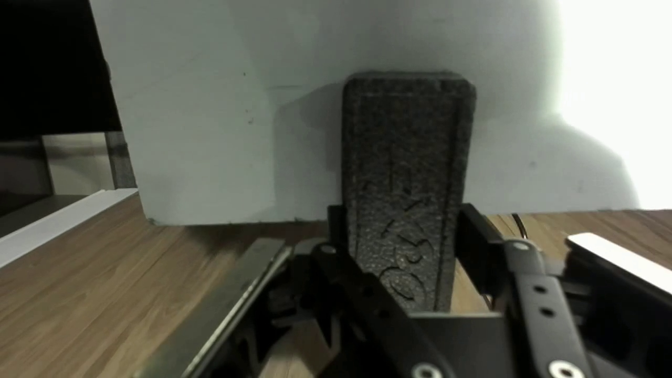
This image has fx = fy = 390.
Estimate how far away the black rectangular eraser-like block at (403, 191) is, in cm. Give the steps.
Actual size ≈ 4.8 cm
Opposite edges: (342, 191), (462, 192)
Size in pixels = √((462 - 342)² + (192 - 191)²) = 120 px
Distance = focal length · actual size / size in pixels = 390 · 4.8 / 120 = 15.6 cm
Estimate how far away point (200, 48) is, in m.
0.181
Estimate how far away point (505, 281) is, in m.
0.108
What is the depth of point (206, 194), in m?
0.206
